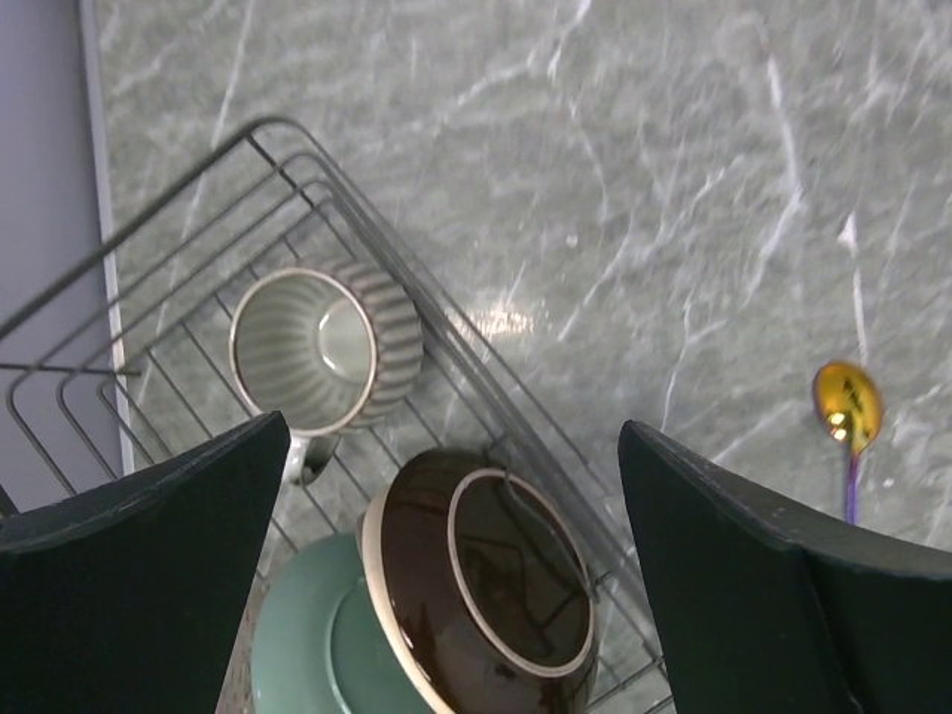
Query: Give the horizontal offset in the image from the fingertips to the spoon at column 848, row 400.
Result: 240 millimetres to the right
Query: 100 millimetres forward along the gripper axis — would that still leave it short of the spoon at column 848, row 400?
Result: yes
